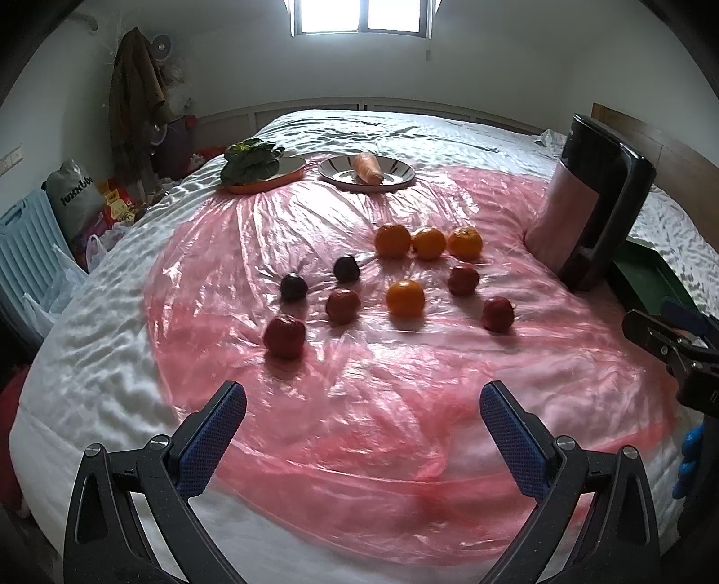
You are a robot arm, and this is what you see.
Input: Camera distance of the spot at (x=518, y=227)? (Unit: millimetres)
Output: 391 millimetres.
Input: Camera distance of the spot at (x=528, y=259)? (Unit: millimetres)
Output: 326 millimetres.
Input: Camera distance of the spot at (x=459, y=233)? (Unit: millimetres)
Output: 313 millimetres.
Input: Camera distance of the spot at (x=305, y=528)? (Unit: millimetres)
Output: 112 millimetres.
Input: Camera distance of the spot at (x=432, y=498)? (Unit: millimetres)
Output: 122 millimetres.
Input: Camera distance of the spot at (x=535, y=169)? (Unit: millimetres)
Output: 671 millimetres.
